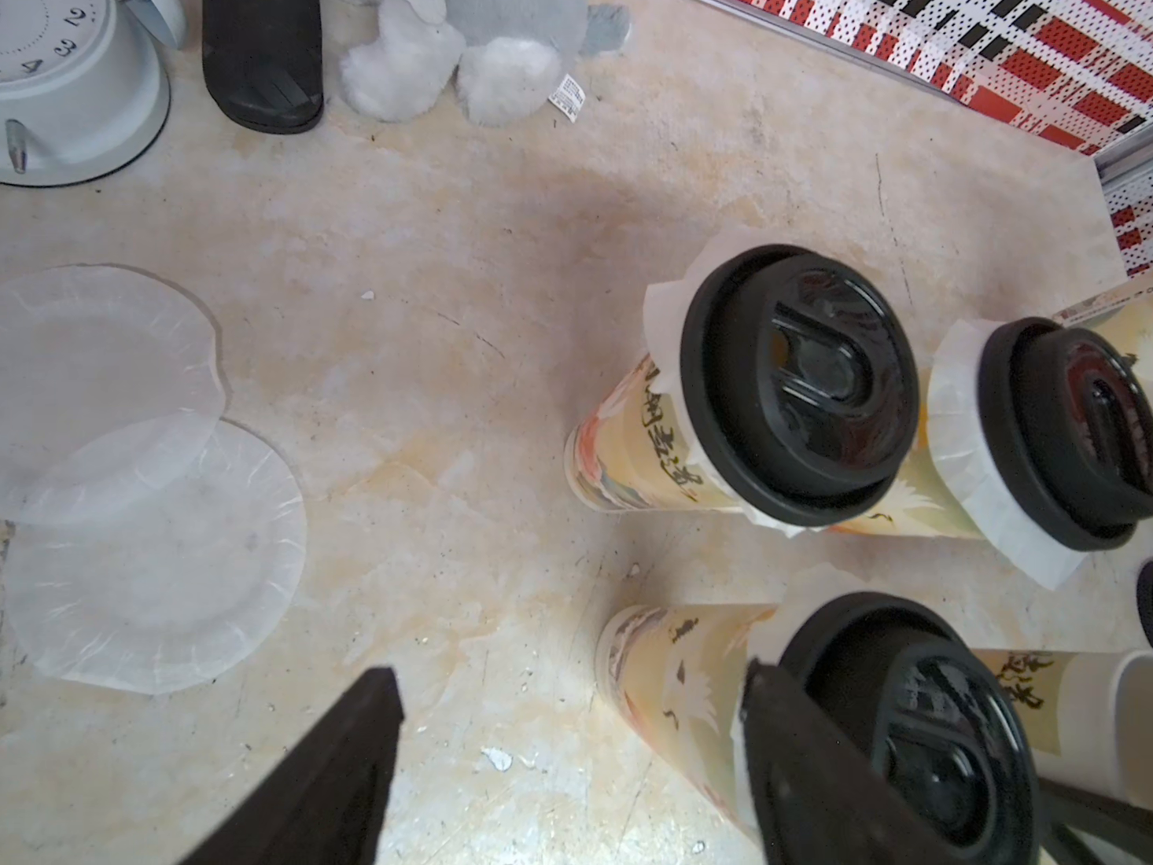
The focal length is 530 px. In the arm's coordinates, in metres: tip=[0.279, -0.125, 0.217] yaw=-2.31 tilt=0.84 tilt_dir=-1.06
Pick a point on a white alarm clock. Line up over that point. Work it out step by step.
White alarm clock: pixel (2, 54)
Going straight down, the gripper lands at: (439, 619)
Error right in the picture ≈ -0.218 m
Error up in the picture ≈ 0.232 m
Picture right, in the arm's axes = (cos(yaw), sin(yaw)) = (cos(-2.31), sin(-2.31)) = (-0.674, -0.739)
Picture up, in the arm's axes = (-sin(yaw), cos(yaw)) = (0.739, -0.674)
Move = error right · picture right + error up · picture up = -0.218 · (-0.674, -0.739) + 0.232 · (0.739, -0.674) = (0.318, 0.005) m
Goal = tip + move = (0.279, -0.125) + (0.318, 0.005) = (0.597, -0.120) m
Distance to move = √(0.318² + 0.005²) = 0.318 m
Lined up before the move (within 0.02 m)? 0.318 ≥ 0.02, so no
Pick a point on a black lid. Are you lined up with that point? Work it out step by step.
Black lid: pixel (799, 372)
Going straight down, the gripper lands at: (439, 619)
Error right in the picture ≈ 0.083 m
Error up in the picture ≈ 0.075 m
Picture right, in the arm's axes = (cos(yaw), sin(yaw)) = (cos(-2.31), sin(-2.31)) = (-0.674, -0.739)
Picture up, in the arm's axes = (-sin(yaw), cos(yaw)) = (0.739, -0.674)
Move = error right · picture right + error up · picture up = 0.083 · (-0.674, -0.739) + 0.075 · (0.739, -0.674) = (-0.001, -0.112) m
Goal = tip + move = (0.279, -0.125) + (-0.001, -0.112) = (0.278, -0.237) m
Distance to move = √((-0.001)² + (-0.112)²) = 0.112 m
Lined up (within 0.02 m)? 0.112 ≥ 0.02, so no
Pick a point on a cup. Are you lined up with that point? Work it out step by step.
Cup: pixel (1114, 712)
Going straight down, the gripper lands at: (439, 619)
Error right in the picture ≈ 0.227 m
Error up in the picture ≈ -0.025 m
Picture right, in the arm's axes = (cos(yaw), sin(yaw)) = (cos(-2.31), sin(-2.31)) = (-0.674, -0.739)
Picture up, in the arm's axes = (-sin(yaw), cos(yaw)) = (0.739, -0.674)
Move = error right · picture right + error up · picture up = 0.227 · (-0.674, -0.739) + (-0.025) · (0.739, -0.674) = (-0.171, -0.151) m
Goal = tip + move = (0.279, -0.125) + (-0.171, -0.151) = (0.108, -0.276) m
Distance to move = √((-0.171)² + (-0.151)²) = 0.228 m
Lined up (within 0.02 m)? 0.228 ≥ 0.02, so no
